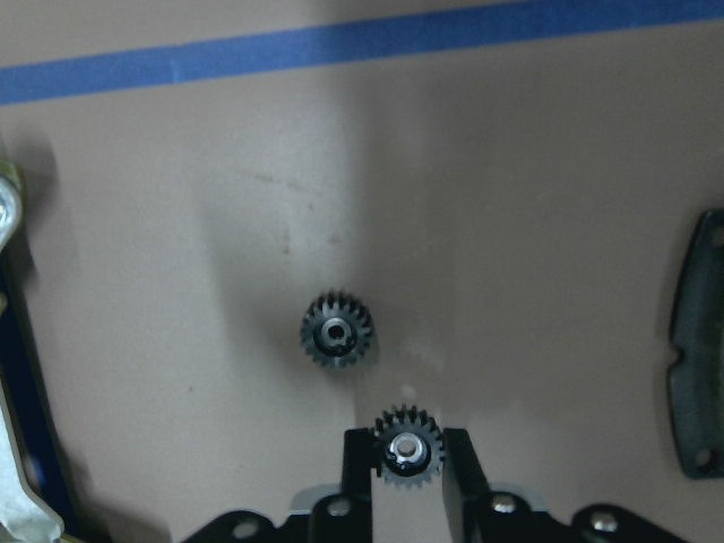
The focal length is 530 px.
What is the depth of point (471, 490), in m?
0.117
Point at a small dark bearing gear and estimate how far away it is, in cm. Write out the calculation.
Pixel: (335, 330)
Opposite edges: (317, 360), (357, 300)
Size in the image = sqrt((357 - 317)^2 + (360 - 300)^2) = 72 px
Actual size: about 2.2 cm
Distance from the camera = focal length * actual size / size in the image = 530 * 2.2 / 72 = 16.2 cm
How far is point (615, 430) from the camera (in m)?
0.178
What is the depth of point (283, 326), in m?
0.170
